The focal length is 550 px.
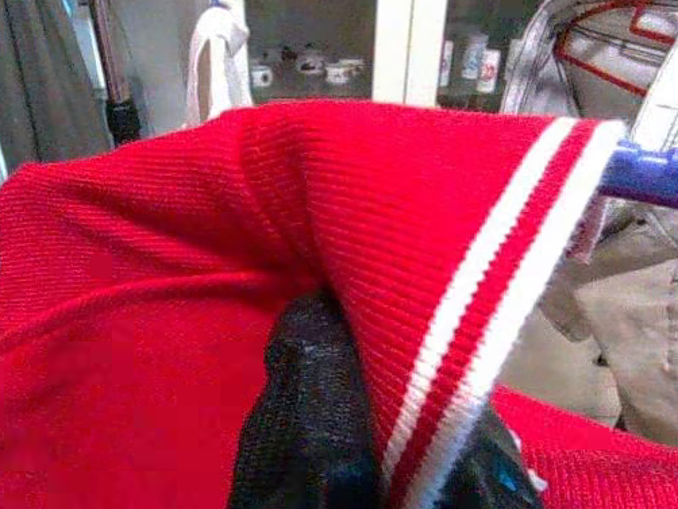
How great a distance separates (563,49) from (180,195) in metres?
0.67

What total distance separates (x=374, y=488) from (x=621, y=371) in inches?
26.54

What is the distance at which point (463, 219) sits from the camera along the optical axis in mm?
57

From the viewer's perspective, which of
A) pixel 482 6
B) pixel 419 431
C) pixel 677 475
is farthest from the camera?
pixel 482 6

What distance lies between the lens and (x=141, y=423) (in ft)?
0.36

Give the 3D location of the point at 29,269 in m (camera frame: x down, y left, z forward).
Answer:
(0.003, 0.062, 0.107)

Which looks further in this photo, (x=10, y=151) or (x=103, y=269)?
(x=10, y=151)

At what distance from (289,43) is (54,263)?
3.027 ft

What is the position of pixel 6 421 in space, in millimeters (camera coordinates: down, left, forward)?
(35, 70, 111)

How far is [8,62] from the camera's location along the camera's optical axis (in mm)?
973

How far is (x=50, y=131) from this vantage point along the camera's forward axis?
1028 mm

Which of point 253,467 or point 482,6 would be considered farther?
point 482,6

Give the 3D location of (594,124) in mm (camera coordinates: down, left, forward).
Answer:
(-13, -26, 58)

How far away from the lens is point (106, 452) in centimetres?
11.5

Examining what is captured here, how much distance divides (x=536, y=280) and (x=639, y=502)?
54 mm

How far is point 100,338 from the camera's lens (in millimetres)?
108

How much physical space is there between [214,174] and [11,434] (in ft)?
0.25

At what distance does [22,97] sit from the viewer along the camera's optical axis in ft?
3.30

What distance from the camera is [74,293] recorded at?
0.348 ft

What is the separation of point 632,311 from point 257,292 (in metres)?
0.62

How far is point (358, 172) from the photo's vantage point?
65mm

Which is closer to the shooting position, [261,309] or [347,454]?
[347,454]

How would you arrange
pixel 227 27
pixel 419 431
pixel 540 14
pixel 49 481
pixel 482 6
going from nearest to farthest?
pixel 419 431 → pixel 49 481 → pixel 227 27 → pixel 540 14 → pixel 482 6
